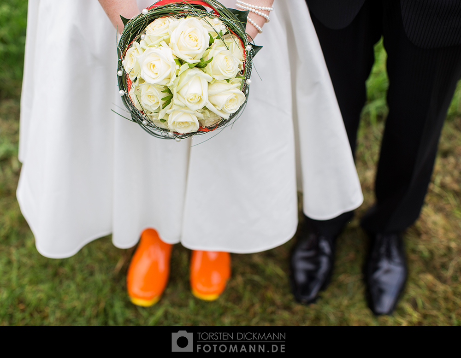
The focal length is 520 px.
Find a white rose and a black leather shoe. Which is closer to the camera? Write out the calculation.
White rose: pixel (189, 40), depth ≈ 71.6 cm
Black leather shoe: pixel (385, 272), depth ≈ 121.5 cm
Depths: 71.6 < 121.5
Closer to the camera: white rose
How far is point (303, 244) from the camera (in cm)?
125.4
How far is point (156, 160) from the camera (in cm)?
98.3
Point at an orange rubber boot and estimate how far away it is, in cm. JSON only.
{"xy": [148, 270], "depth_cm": 120.5}
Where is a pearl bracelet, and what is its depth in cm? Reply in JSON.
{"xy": [255, 12], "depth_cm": 82.6}
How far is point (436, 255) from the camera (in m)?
1.29
